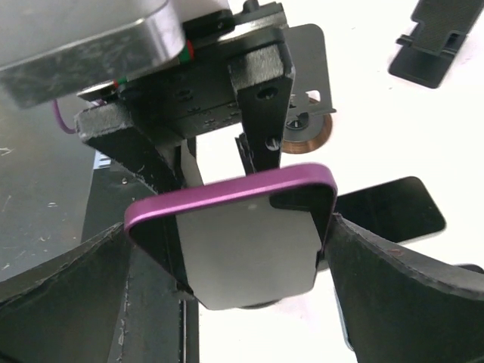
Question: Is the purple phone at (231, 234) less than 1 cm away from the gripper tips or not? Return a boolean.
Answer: false

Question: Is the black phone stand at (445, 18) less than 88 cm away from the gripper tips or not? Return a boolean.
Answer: true

